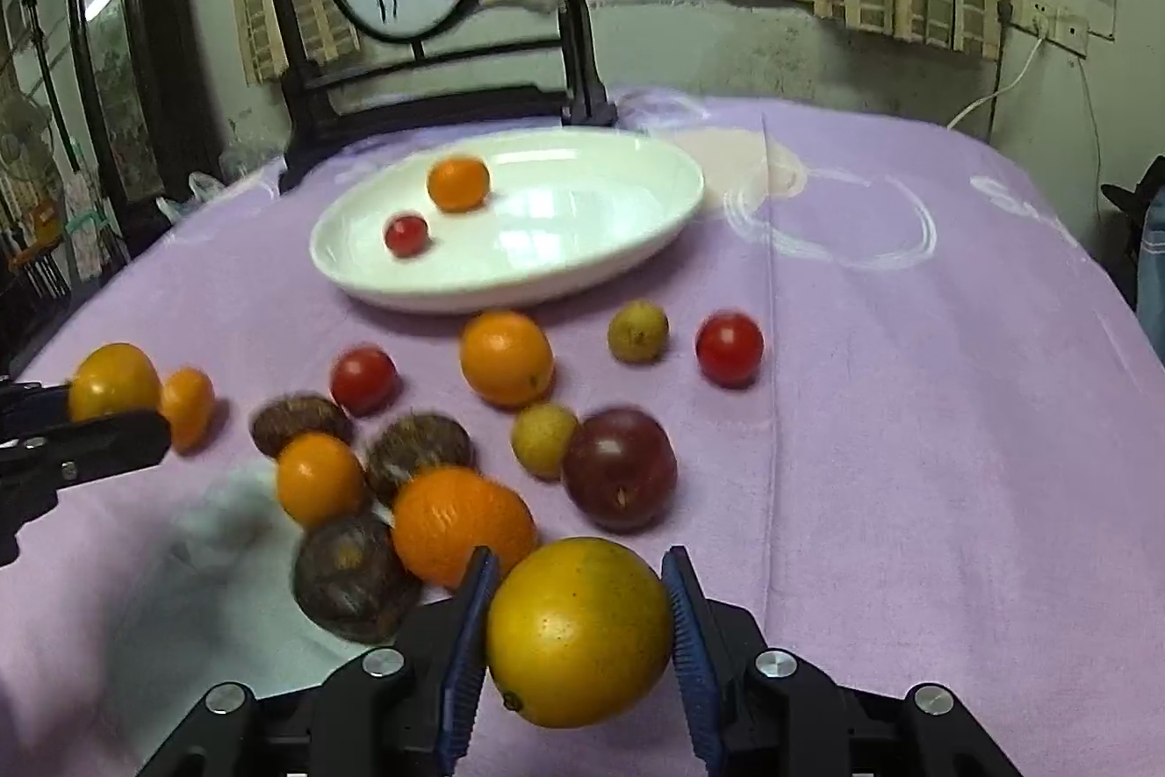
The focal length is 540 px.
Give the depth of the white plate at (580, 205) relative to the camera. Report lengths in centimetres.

35 centimetres

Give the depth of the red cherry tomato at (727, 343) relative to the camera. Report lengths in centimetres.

21 centimetres

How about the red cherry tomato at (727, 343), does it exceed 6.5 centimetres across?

no

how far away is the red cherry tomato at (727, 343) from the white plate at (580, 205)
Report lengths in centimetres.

19 centimetres

